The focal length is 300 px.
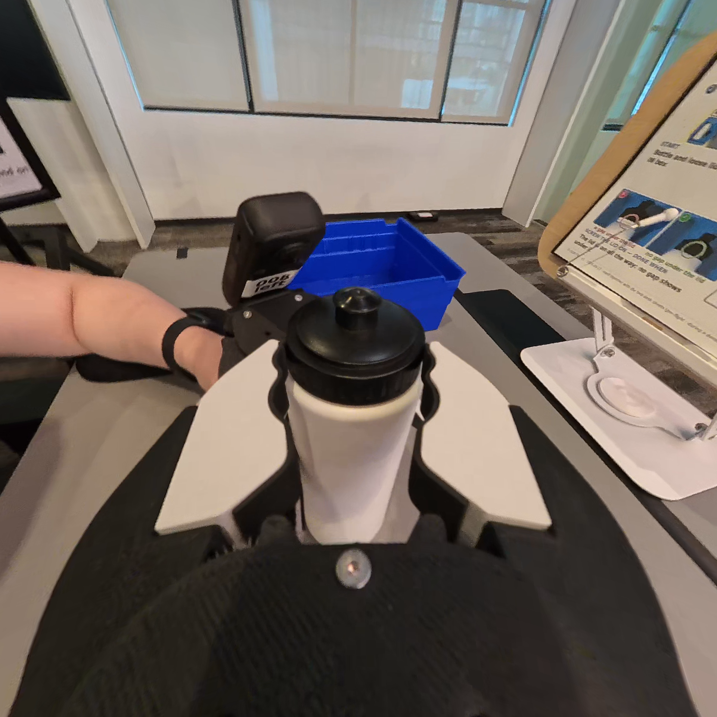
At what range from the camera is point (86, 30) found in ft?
5.740

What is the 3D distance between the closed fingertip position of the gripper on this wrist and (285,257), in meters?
0.071

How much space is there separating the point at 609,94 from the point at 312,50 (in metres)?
2.391

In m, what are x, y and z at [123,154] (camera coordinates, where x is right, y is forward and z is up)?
(-1.638, 2.093, 1.422)

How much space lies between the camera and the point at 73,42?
1668 mm

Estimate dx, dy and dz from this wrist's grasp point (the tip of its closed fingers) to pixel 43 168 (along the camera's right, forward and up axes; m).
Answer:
(-0.677, 0.503, 0.403)

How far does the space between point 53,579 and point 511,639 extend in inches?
13.37

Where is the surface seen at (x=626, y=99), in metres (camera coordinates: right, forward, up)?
(2.616, 2.937, 2.525)

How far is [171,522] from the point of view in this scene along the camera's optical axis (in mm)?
61

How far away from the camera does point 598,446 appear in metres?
0.341

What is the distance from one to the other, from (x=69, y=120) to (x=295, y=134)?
4.592ft

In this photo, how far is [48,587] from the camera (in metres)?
0.226

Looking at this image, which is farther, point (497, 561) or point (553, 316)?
point (553, 316)

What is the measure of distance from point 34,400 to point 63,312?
25.1cm

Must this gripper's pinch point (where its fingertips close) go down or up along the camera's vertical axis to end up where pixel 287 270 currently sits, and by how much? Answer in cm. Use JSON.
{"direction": "up", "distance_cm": 5.1}

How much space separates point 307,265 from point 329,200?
254.0 centimetres

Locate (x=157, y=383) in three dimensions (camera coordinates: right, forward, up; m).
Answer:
(-0.248, 0.371, -0.031)

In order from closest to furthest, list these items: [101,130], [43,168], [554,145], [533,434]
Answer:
[533,434], [43,168], [101,130], [554,145]

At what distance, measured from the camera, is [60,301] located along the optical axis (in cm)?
32.7

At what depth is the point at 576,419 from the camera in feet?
1.200

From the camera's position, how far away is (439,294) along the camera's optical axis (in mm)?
417

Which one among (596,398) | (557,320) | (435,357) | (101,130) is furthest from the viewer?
(101,130)

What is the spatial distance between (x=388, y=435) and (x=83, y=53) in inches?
113.47

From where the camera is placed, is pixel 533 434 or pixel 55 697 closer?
pixel 55 697

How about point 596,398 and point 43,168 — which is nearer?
point 596,398

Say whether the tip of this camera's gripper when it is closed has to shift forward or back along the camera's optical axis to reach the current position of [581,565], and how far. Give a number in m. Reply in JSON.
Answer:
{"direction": "back", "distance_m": 0.091}

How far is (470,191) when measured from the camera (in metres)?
3.029
